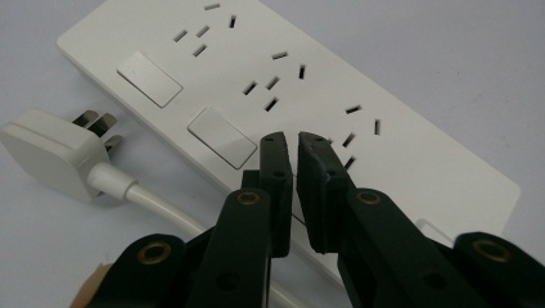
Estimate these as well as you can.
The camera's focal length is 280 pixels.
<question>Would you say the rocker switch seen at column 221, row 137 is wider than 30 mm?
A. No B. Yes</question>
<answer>A</answer>
